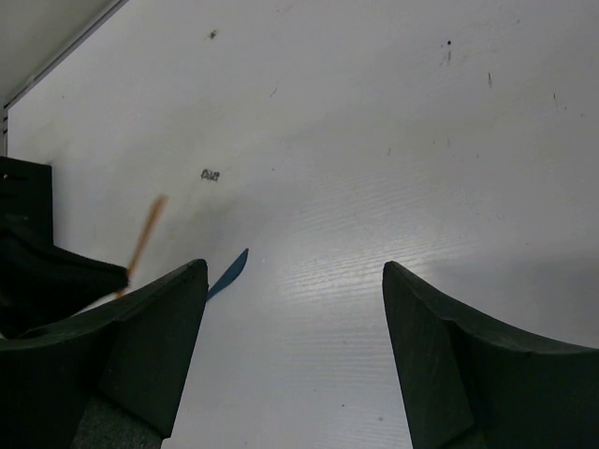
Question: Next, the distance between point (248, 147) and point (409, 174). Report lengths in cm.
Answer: 17.4 cm

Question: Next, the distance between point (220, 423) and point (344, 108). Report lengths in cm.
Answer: 33.0 cm

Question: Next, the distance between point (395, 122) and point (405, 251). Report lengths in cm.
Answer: 10.5 cm

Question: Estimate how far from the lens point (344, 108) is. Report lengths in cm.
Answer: 32.3 cm

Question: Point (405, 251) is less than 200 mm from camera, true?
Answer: no

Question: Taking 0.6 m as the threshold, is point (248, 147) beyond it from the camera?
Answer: no

